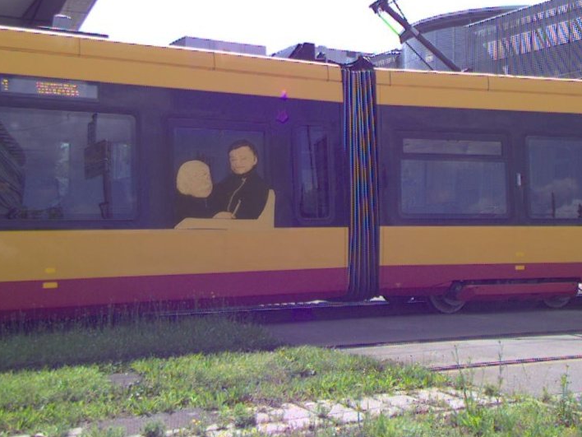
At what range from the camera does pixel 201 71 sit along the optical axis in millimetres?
9688

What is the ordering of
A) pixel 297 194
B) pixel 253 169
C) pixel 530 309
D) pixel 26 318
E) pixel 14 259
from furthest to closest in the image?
1. pixel 253 169
2. pixel 530 309
3. pixel 297 194
4. pixel 26 318
5. pixel 14 259

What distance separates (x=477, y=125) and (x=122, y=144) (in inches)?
199

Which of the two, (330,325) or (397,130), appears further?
(397,130)

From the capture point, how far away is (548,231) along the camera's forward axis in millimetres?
11744

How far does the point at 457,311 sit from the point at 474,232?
1208 millimetres

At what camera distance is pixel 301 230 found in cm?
1034

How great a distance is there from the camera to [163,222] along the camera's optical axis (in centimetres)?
933

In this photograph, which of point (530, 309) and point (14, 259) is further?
point (530, 309)

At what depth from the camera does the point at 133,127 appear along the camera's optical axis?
11.8m

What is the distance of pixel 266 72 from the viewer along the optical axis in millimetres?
10198

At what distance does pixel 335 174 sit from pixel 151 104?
2818 mm

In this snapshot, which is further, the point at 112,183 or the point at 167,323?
the point at 112,183

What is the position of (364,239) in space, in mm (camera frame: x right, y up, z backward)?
(984, -268, -10832)

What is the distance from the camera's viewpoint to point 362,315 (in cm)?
1044

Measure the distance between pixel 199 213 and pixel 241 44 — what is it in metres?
2.33

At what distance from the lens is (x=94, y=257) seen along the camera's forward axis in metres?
8.95

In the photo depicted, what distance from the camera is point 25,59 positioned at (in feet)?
28.3

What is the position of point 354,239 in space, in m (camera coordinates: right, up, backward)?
(0.85, -0.26, -10.75)

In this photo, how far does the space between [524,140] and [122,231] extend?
5973 mm

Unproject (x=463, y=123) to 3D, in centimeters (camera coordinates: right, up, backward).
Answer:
(243, 130, -1140)

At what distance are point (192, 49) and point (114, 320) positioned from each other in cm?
320

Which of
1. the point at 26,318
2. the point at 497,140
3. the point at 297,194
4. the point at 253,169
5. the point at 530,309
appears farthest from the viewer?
the point at 497,140
